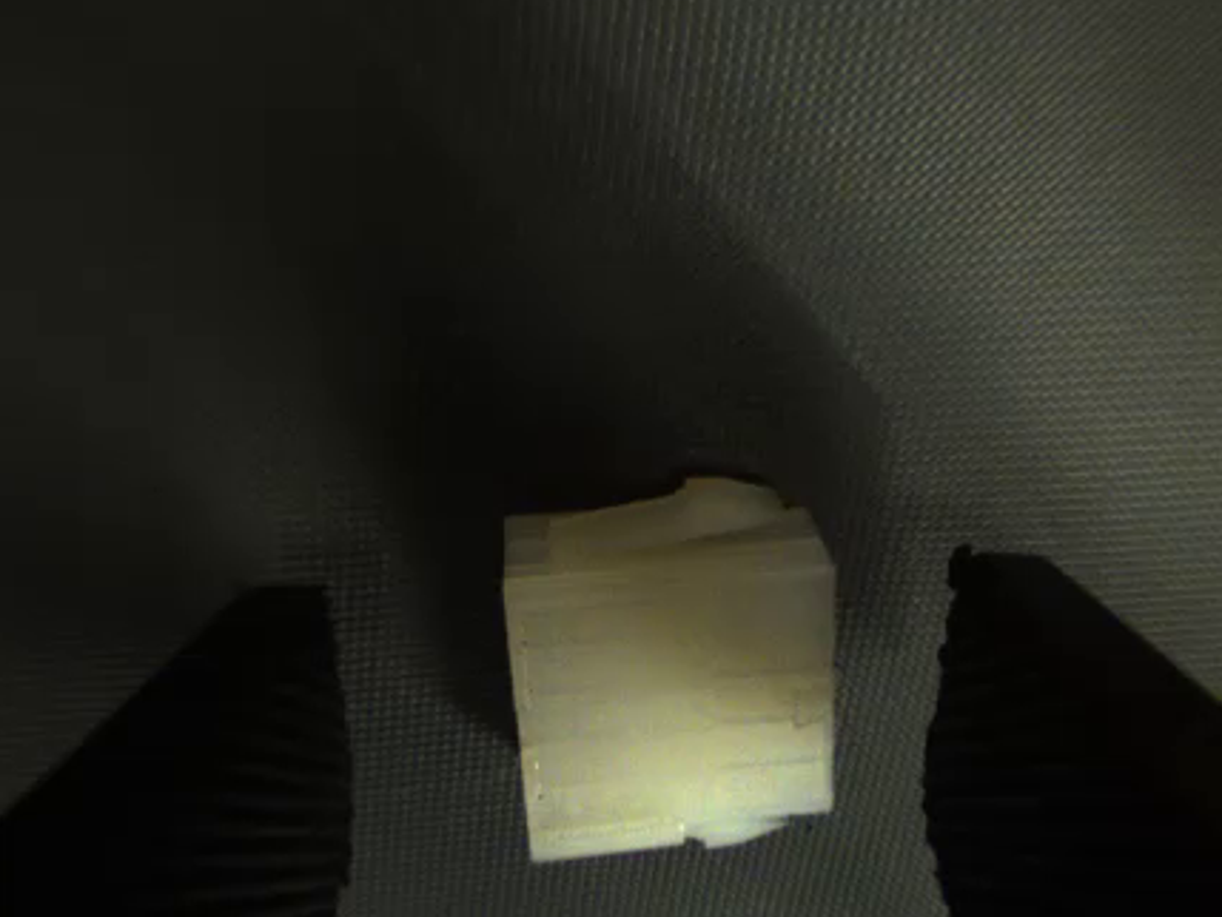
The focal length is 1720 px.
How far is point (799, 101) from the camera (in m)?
0.135
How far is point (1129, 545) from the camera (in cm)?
15.2
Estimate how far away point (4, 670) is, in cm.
14.8
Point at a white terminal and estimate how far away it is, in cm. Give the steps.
Location: (673, 673)
Endpoints: (510, 682), (836, 649)
Size in the image = sqrt((836 - 510)^2 + (682 - 649)^2) = 328 px
Physical size ≈ 2.4 cm
Depth = focal length * physical size / size in the image = 1720 * 2.4 / 328 = 12.6 cm
